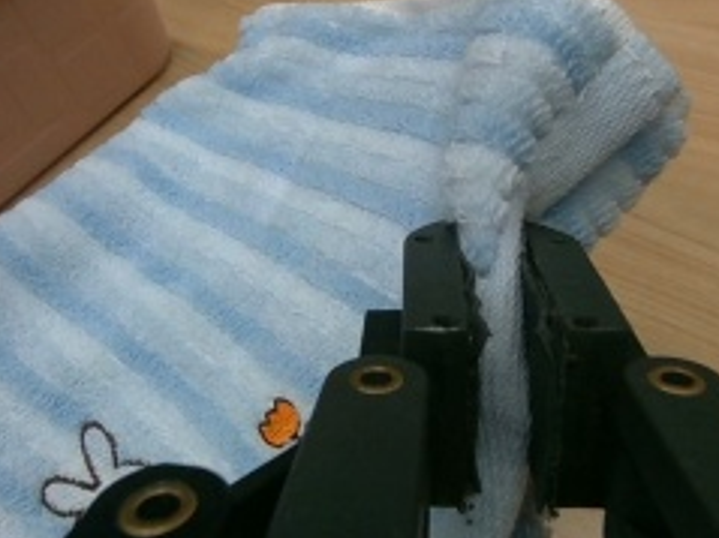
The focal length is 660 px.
> Is the distance from the camera to pixel (690,229) smaller than the distance from the camera to the cloth at pixel (245,220)?
no
> Pixel (34,226) or pixel (684,284), farther from camera?
pixel (684,284)
> How far away does pixel (70,136) sit from the point where this was shot? No need to be exact.
around 28 centimeters
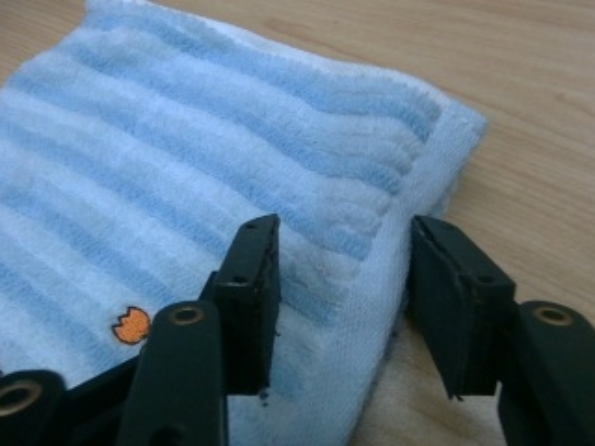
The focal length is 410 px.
> Is the distance from the camera to pixel (235,389) smaller than the distance from the camera to the orange motif at pixel (132,326)?
yes
> How far away does pixel (590,173) sit from the point where this was shot? No need to be exact.
around 12 centimeters
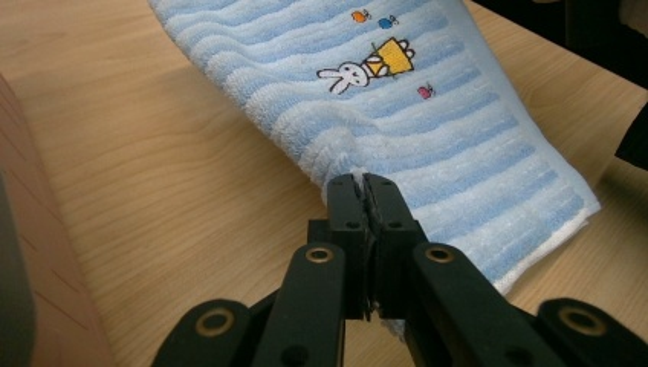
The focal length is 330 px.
> Is the distance from the camera to pixel (323,71) smaller than the distance from the camera to pixel (379,167)?
no
> How far away does the towel at pixel (398,115) sit from the point where this was shot? No need to be exact.
around 18 centimeters
